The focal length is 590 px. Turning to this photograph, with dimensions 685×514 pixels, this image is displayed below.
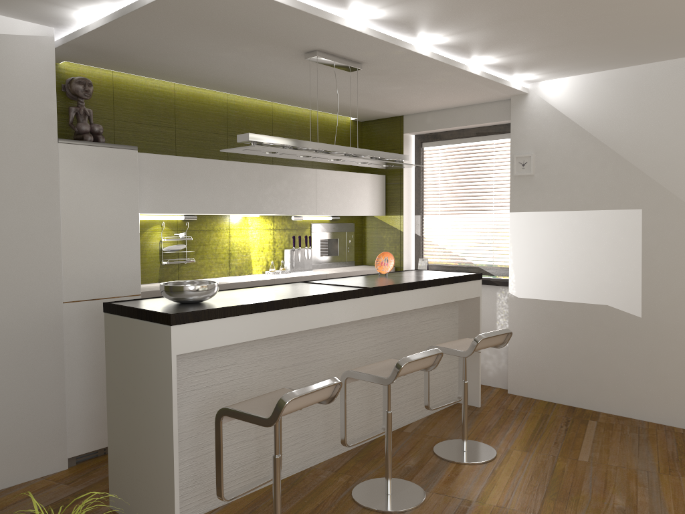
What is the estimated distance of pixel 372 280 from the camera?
4.42 m

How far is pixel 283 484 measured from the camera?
11.6ft

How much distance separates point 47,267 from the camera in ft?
11.9

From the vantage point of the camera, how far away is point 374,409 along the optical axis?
427 centimetres

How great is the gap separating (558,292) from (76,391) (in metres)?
3.80

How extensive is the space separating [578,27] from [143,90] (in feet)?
10.3

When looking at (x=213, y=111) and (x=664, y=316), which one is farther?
(x=213, y=111)

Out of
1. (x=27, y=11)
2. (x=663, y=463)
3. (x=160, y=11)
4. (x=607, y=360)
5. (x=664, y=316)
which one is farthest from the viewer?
(x=607, y=360)

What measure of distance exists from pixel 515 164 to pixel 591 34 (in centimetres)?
155

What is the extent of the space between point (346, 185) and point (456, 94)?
1.39 m

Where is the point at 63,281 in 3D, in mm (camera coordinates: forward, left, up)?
(3720, 1747, -153)

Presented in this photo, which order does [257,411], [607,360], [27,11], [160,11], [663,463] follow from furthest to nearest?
[607,360] → [663,463] → [27,11] → [160,11] → [257,411]

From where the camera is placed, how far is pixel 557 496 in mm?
3369

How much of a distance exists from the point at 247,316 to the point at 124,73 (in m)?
2.45

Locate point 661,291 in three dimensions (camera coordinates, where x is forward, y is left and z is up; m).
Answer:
(4.52, -2.43, -0.26)

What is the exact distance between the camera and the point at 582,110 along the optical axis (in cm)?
484

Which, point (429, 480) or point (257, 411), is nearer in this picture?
point (257, 411)

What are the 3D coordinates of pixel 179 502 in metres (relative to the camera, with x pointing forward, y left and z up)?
(3.07, 0.84, -1.27)

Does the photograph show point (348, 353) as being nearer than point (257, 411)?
No

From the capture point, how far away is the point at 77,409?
12.5 feet

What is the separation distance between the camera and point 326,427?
388cm

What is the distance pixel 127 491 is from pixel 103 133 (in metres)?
2.55

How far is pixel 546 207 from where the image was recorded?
200 inches
